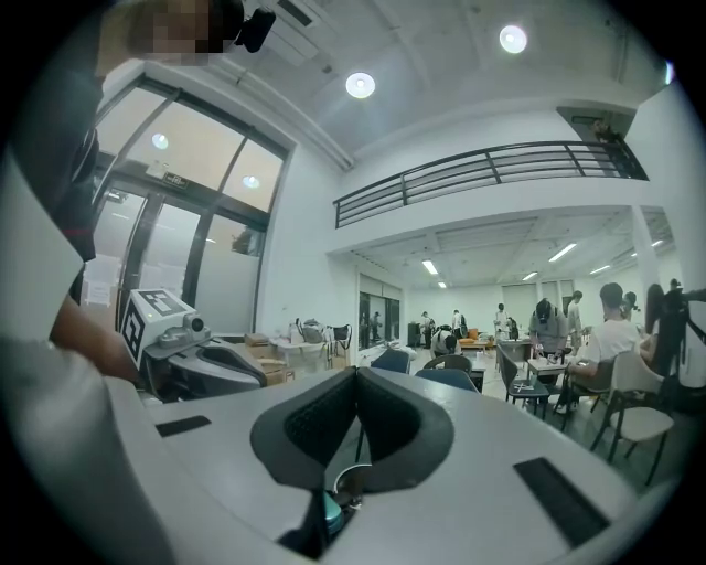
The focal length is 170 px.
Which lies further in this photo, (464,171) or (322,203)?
(322,203)

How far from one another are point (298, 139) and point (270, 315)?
399.0cm

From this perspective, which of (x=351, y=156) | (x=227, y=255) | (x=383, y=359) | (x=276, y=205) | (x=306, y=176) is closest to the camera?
(x=383, y=359)

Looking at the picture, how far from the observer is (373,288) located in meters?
5.709

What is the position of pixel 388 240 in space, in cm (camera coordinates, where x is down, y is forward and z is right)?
(-79.1, 302.0, 62.0)

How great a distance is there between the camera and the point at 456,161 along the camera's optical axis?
244.9 cm

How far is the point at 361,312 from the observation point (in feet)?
16.768

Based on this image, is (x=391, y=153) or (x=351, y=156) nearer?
(x=391, y=153)

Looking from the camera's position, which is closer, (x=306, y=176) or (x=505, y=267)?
(x=306, y=176)

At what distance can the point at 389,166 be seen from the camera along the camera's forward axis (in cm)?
332.6

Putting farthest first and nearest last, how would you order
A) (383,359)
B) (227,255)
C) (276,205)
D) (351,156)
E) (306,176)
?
(351,156), (306,176), (276,205), (227,255), (383,359)

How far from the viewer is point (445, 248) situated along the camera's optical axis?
138.19 inches

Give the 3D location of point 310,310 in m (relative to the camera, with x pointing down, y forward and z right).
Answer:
(0.561, 3.214, -0.893)

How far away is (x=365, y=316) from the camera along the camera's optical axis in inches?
208.21

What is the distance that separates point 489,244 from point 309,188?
4170 mm

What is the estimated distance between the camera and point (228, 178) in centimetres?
229.4

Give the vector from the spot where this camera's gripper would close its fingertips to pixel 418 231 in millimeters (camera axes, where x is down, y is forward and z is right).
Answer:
(-914, 2530, 1065)

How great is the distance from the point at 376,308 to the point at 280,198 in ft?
14.839

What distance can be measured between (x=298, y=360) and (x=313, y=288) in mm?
1408

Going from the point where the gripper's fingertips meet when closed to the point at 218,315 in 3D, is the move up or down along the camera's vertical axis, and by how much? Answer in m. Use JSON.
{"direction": "down", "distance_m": 0.455}

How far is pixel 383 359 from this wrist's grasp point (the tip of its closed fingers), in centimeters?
169.1

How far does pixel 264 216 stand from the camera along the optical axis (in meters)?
2.820

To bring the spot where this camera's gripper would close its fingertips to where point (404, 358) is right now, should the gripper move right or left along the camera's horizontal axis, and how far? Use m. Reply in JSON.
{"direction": "right", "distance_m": 0.456}

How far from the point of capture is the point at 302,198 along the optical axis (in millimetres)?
3199

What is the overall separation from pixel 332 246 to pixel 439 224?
2.213 metres

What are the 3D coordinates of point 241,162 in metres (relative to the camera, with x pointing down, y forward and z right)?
(-2.331, 2.448, -2.229)

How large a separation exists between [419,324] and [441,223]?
5635 millimetres
